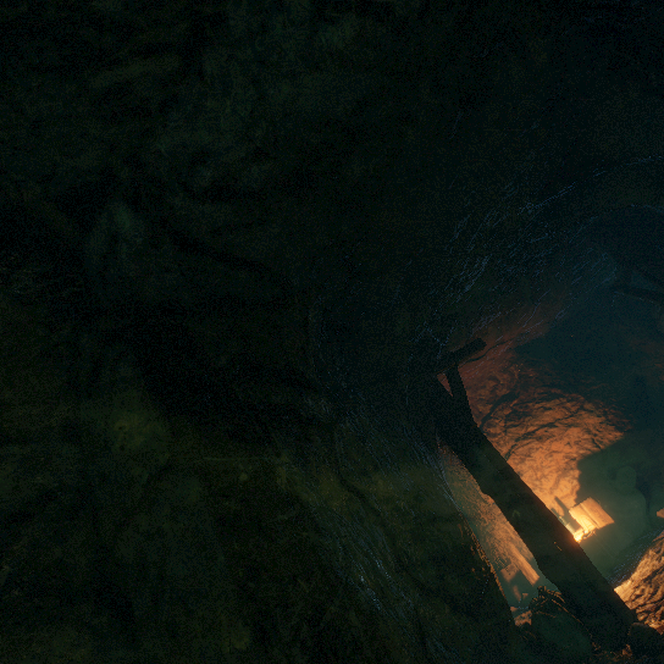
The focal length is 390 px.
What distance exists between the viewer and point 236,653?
1.92 meters

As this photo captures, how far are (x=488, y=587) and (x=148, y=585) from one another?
12.2ft

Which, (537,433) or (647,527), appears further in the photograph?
(537,433)

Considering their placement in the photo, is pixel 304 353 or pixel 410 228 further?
pixel 410 228

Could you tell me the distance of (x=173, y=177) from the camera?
3091 mm

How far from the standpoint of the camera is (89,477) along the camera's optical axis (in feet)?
9.81

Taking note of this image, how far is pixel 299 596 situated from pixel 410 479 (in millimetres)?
2521

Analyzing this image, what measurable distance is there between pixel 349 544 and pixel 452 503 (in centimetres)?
232

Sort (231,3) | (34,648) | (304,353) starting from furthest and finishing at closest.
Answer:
(304,353) > (231,3) > (34,648)

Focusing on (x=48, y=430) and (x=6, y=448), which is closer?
(x=6, y=448)

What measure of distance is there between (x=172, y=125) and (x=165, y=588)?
3215 millimetres

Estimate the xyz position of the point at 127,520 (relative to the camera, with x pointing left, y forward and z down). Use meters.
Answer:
(1.35, 2.52, 1.25)

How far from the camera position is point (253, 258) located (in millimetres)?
3541

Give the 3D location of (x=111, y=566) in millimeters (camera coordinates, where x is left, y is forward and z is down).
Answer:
(1483, 2556, 1588)

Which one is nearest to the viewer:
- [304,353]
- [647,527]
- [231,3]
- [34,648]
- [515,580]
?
[34,648]

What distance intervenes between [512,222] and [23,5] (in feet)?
16.9

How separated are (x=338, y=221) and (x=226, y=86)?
1.41 metres

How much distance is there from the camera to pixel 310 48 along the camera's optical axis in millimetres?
2854

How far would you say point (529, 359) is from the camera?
9740 mm

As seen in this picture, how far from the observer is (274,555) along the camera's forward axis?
229 centimetres

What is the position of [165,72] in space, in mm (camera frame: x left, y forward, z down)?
(1208, 2953, -1872)

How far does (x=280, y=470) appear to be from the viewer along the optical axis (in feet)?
9.29

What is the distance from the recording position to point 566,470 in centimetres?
930
